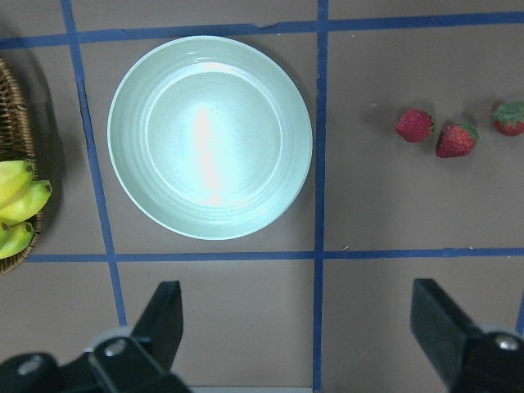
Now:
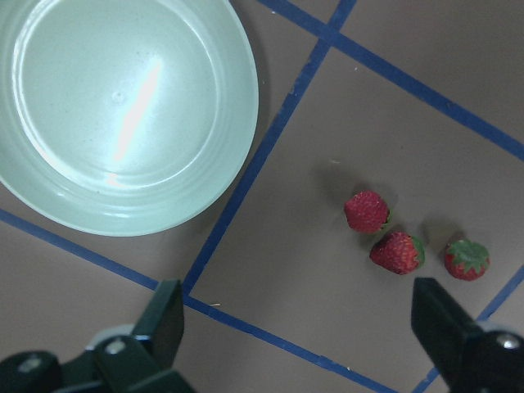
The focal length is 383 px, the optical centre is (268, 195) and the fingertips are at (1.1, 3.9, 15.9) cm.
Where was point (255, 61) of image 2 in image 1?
[284, 71]
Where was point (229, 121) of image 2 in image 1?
[289, 118]
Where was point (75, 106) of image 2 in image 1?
[191, 164]
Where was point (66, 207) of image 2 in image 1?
[218, 229]
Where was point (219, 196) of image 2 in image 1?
[308, 170]
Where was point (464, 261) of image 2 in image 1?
[508, 119]
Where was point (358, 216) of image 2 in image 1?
[409, 131]
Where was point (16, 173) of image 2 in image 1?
[179, 223]
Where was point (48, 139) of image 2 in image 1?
[186, 193]
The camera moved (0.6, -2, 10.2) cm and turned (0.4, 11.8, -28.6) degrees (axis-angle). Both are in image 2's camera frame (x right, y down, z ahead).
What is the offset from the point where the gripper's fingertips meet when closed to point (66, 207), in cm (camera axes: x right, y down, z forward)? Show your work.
In image 1: (218, 229)
Lens distortion: small
With the camera's turn undone = (218, 229) rotated by (-0.4, -11.8, 28.6) degrees = (126, 184)
Shift in x = 126 − 66 = 60 px
Pixels from centre = 126 − 268 = -142 px
Depth = (focal length × move right − pixels from centre × move ahead) ÷ shift = (383 × 0.6 − (-142) × 10.2) ÷ 60 = (229.8 − (-1448.4)) ÷ 60 = 1678.2 ÷ 60 = 28.0 cm
Right of the camera = (x − centre x) × depth ÷ focal length = (66 − 268) × 28.0 ÷ 383 = -14.8 cm
Down from the camera = (y − centre y) × depth ÷ focal length = (207 − 195) × 28.0 ÷ 383 = 0.9 cm
Offset = (right, down, depth) − fingertips = (-14.8, 0.9, 28.0) − (1.1, 3.9, 15.9) = (-15.9, -3.0, 12.1) cm
Between the fingers? no
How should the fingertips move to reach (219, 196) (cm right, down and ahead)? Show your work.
In image 1: (308, 170)
Lens distortion: small
With the camera's turn undone = (308, 170) rotated by (-0.4, -11.8, 28.6) degrees = (239, 175)
Shift in y = 175 − 196 = -21 px
Pixels from centre = 175 − 195 = -20 px
Depth = (focal length × move down − pixels from centre × move ahead) ÷ shift = (383 × (-2) − (-20) × 10.2) ÷ (-21) = (-766 − (-204)) ÷ (-21) = -562 ÷ (-21) = 26.8 cm
Right of the camera = (x − centre x) × depth ÷ focal length = (219 − 268) × 26.8 ÷ 383 = -3.4 cm
Down from the camera = (y − centre y) × depth ÷ focal length = (196 − 195) × 26.8 ÷ 383 = 0.1 cm
Offset = (right, down, depth) − fingertips = (-3.4, 0.1, 26.8) − (1.1, 3.9, 15.9) = (-4.5, -3.8, 10.9) cm
Between the fingers? no
